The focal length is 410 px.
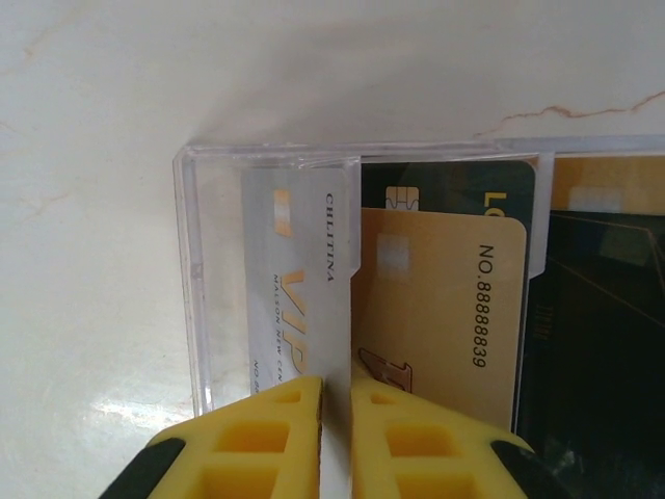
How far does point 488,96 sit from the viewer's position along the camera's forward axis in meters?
0.123

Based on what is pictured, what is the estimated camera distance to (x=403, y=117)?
0.405 ft

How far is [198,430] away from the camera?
67 millimetres

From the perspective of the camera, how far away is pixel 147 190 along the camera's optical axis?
12.6 cm

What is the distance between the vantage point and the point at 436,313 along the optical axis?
0.302ft

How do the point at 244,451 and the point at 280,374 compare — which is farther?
the point at 280,374

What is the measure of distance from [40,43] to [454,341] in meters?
0.141

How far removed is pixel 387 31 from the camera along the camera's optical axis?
4.68 inches

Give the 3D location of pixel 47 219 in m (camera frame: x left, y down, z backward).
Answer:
(0.089, -0.009, -0.127)

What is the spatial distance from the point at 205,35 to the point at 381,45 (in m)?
0.052

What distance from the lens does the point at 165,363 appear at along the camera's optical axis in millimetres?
137

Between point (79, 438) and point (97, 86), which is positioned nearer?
point (97, 86)

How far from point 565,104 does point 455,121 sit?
34 millimetres

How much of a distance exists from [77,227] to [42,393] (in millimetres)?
61

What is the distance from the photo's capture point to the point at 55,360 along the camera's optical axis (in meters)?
0.136

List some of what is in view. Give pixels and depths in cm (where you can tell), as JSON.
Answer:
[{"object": "silver card", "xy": [292, 281], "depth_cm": 10.2}, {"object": "clear box", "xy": [187, 260]}]

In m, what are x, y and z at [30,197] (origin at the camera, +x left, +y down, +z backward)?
(0.094, -0.016, -0.126)

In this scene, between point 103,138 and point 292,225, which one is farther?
point 103,138
